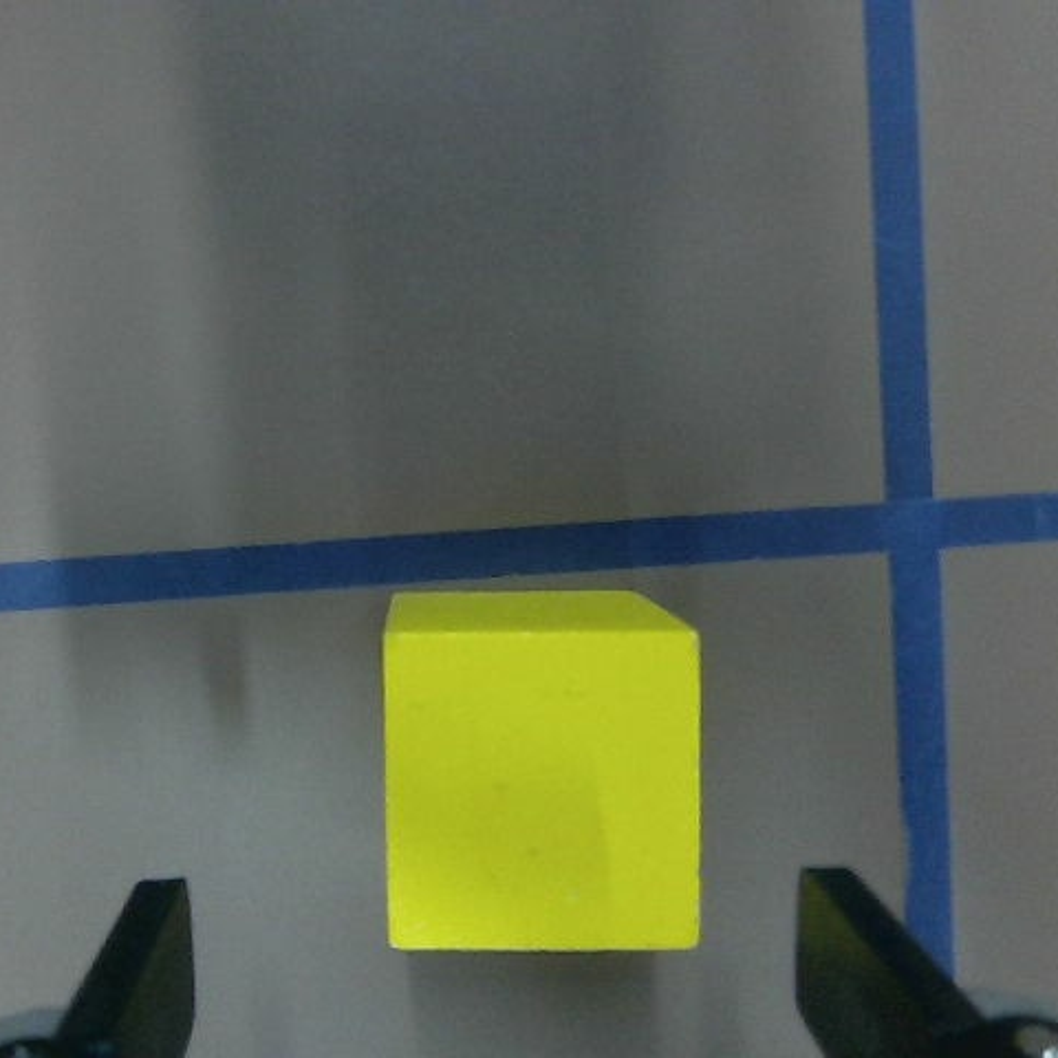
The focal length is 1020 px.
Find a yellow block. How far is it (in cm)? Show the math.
Pixel: (543, 783)
Opposite edges: (386, 770), (697, 770)
Span in the image = 697 - 386 = 311 px
Actual span: about 4.9 cm
Distance from the camera = focal length * actual span / span in the image = 1020 * 4.9 / 311 = 16.1 cm
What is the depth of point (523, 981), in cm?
21.3
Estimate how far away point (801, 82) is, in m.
0.201
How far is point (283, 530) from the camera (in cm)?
20.7
